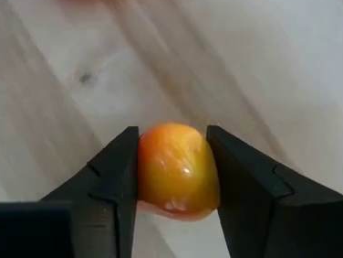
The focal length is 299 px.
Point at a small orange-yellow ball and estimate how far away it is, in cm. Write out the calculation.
Position in the image: (176, 168)
Endpoints: (179, 123), (179, 220)
Size in the image = 220 - 123 = 97 px
Physical size ≈ 2.9 cm
Depth = focal length * physical size / size in the image = 299 * 2.9 / 97 = 8.9 cm
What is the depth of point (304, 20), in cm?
11.7
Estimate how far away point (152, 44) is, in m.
0.119
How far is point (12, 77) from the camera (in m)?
0.121
